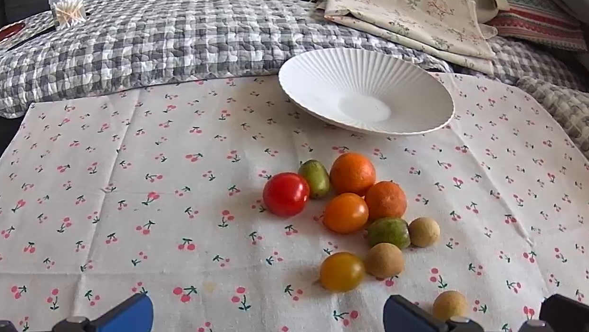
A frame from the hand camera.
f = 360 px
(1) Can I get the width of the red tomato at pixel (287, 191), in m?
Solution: 0.036 metres
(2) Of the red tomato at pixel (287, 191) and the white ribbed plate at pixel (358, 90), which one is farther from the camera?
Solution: the white ribbed plate
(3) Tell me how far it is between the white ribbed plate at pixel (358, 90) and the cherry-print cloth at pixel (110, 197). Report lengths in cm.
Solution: 33.6 centimetres
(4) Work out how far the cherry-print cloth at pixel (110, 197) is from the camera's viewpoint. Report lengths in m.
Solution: 0.321 metres
